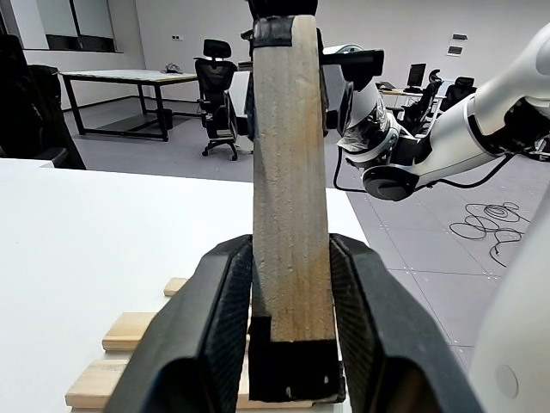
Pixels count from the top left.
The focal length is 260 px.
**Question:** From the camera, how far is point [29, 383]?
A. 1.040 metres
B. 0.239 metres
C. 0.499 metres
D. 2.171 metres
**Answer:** B.

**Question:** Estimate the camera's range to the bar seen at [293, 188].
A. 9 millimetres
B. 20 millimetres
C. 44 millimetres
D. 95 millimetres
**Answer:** D.

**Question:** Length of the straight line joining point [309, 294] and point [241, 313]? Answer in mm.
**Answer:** 24 millimetres

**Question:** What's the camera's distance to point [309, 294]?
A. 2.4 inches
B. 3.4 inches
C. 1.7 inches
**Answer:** B.

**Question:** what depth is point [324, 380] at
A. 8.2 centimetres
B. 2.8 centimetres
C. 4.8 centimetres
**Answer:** A.

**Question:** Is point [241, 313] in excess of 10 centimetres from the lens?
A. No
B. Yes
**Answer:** A.

